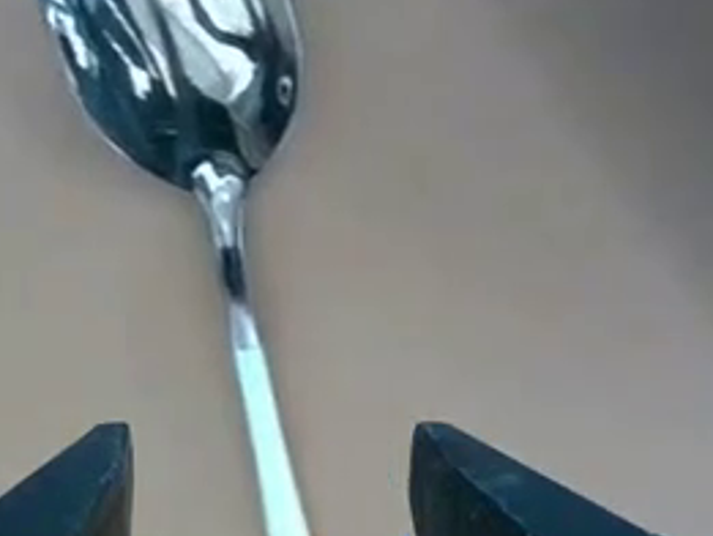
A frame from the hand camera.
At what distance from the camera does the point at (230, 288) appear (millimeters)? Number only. 159
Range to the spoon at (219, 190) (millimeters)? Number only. 151
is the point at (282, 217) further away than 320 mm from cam No
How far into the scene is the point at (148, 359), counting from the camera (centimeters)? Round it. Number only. 17
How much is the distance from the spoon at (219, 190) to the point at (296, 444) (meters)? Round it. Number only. 0.05
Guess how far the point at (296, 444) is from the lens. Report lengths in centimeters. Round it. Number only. 17
